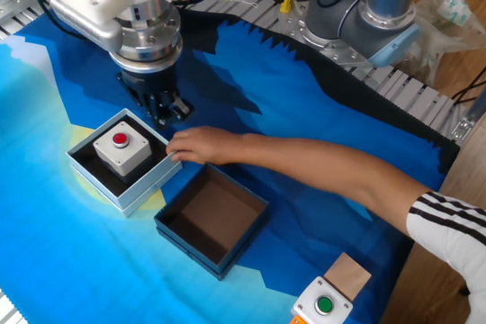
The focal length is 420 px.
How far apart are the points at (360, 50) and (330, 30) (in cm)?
9.0
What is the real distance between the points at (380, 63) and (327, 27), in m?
0.15
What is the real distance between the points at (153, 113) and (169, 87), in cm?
9.4
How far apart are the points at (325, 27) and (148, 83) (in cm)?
57.9
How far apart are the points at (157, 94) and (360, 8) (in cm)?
51.1
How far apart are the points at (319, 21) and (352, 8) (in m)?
0.09
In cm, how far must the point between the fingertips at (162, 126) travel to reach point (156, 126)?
1.5
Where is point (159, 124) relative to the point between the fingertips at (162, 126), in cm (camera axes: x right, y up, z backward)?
0.1, 0.1, 2.4
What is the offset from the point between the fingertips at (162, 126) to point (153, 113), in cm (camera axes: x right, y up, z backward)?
-0.6, 1.6, 3.8
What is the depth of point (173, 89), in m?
0.55
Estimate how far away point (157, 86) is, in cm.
52.4
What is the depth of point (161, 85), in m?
0.53
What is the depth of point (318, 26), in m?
0.97
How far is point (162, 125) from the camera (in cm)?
63.8
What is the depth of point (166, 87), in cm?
53.3
